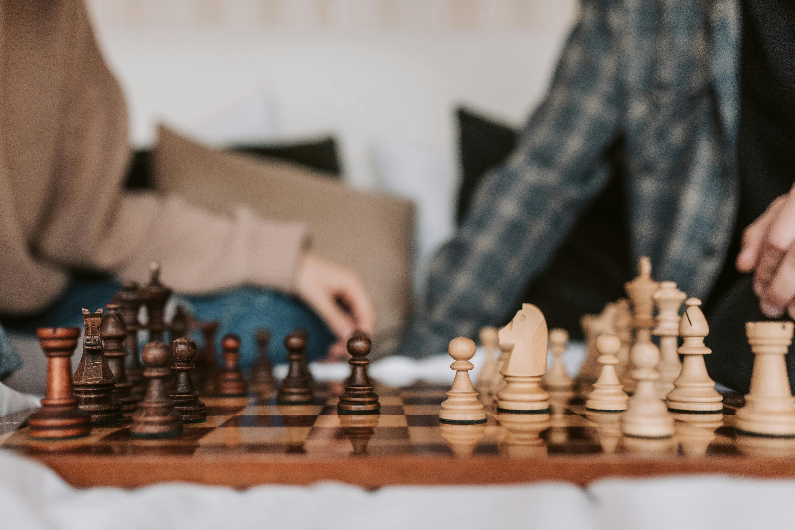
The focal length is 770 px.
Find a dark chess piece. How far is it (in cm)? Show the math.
Location: (95, 375)
Endpoints: (87, 309), (101, 423)
Size in the image = √((101 - 87)² + (423 - 309)²) = 115 px
Actual size ≈ 6.5 cm
Distance = focal length × actual size / size in the image = 770 × 6.5 / 115 = 43.5 cm
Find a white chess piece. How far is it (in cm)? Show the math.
Location: (694, 368)
Endpoints: (692, 298), (695, 413)
Size in the image = √((695 - 692)² + (413 - 298)²) = 115 px
Actual size ≈ 6.9 cm
Distance = focal length × actual size / size in the image = 770 × 6.9 / 115 = 46.2 cm
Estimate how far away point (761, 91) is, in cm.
66.2
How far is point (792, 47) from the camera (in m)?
0.616
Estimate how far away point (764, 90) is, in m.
0.658
